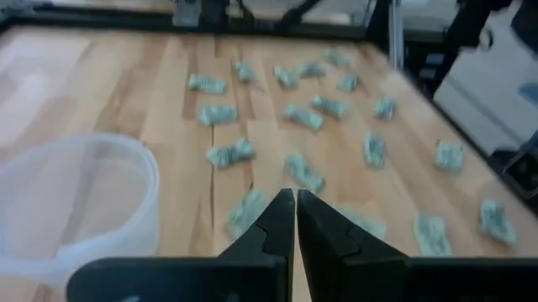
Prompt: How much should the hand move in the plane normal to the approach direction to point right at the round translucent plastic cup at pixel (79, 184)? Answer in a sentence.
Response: The in-plane displacement from the gripper axis to the round translucent plastic cup at pixel (79, 184) amounts to 20.5 centimetres left and 6.8 centimetres down.

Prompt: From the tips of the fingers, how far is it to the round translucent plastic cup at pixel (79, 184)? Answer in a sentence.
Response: Measured from the fingertips, the round translucent plastic cup at pixel (79, 184) is 26.2 centimetres away.

